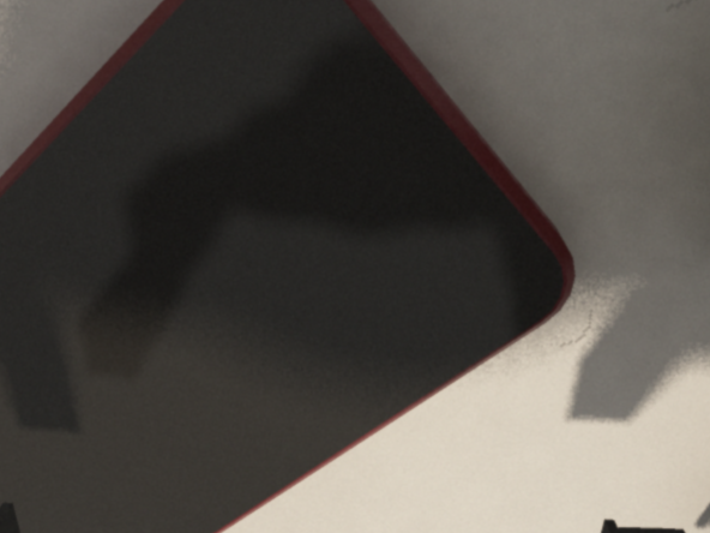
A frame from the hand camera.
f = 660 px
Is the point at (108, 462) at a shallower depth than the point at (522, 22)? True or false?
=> False.
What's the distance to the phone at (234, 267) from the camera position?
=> 0.10 meters.
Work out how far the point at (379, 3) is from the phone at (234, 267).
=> 0.04 meters.
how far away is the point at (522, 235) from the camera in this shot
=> 0.09 meters.
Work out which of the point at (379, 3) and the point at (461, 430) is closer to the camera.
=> The point at (379, 3).
